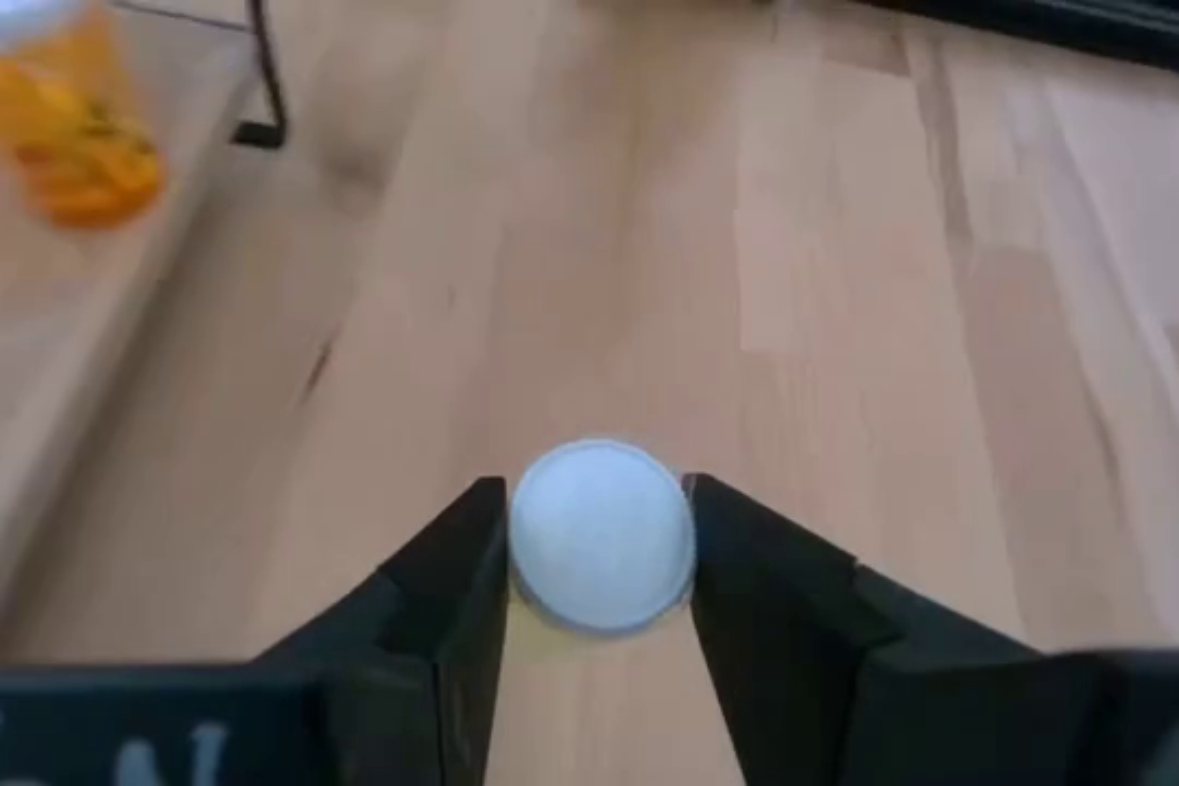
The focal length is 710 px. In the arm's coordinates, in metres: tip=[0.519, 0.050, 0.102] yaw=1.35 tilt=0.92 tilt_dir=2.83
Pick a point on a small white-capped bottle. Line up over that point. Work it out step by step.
Small white-capped bottle: pixel (601, 536)
Spot straight below the gripper: (611, 507)
Error right in the picture ≈ -0.004 m
Error up in the picture ≈ -0.009 m
Picture right, in the arm's axes = (cos(yaw), sin(yaw)) = (cos(1.35), sin(1.35)) = (0.219, 0.976)
Picture up, in the arm's axes = (-sin(yaw), cos(yaw)) = (-0.976, 0.219)
Move = error right * picture right + error up * picture up = -0.004 * (0.219, 0.976) + (-0.009) * (-0.976, 0.219) = (0.008, -0.006) m
Goal = tip + move = (0.519, 0.050) + (0.008, -0.006) = (0.527, 0.044) m
Length of the move = sqrt(0.008^2 + (-0.006)^2) = 0.010 m
Lined up to begin with (within 0.02 m)? 0.010 < 0.02, so yes
